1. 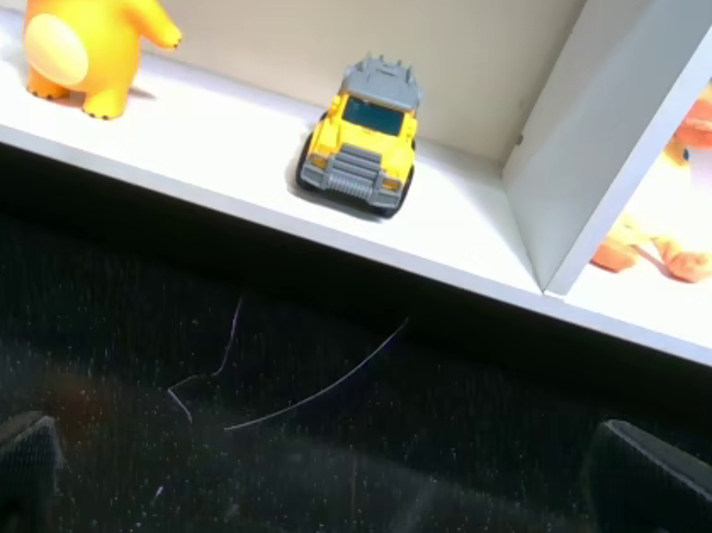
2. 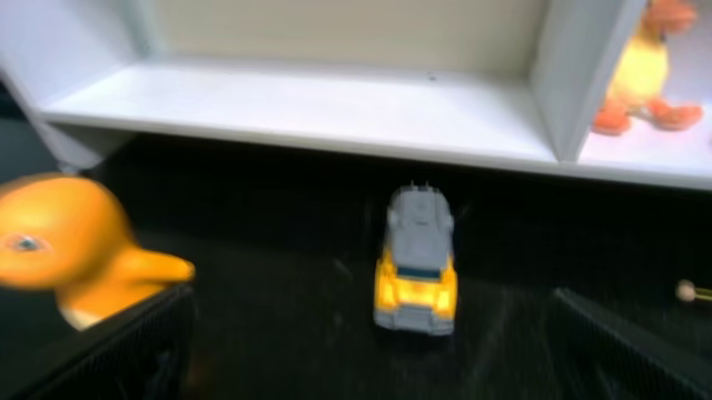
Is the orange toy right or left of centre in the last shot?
Left.
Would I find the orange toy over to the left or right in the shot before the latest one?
Left.
